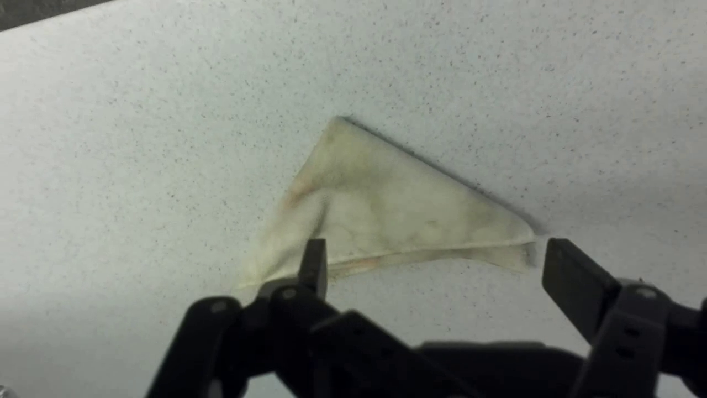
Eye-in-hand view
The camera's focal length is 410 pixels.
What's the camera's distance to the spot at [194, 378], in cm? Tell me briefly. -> The spot at [194, 378] is at a depth of 8.4 cm.
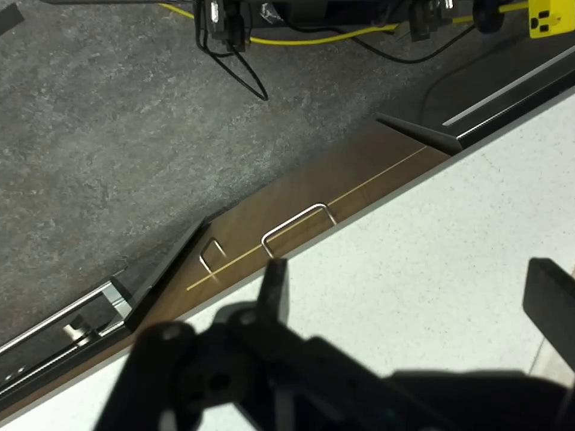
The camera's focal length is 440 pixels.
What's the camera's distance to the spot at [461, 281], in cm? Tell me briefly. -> The spot at [461, 281] is at a depth of 51.1 cm.
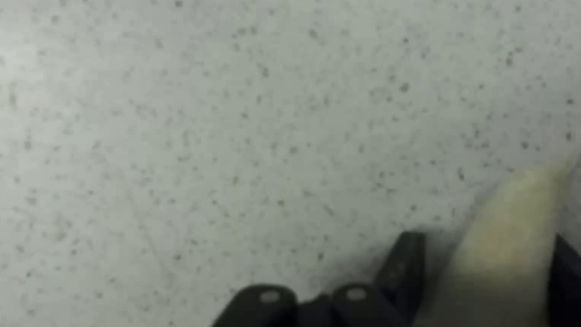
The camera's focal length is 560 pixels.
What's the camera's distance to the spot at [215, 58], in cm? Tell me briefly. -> The spot at [215, 58] is at a depth of 16.3 cm.
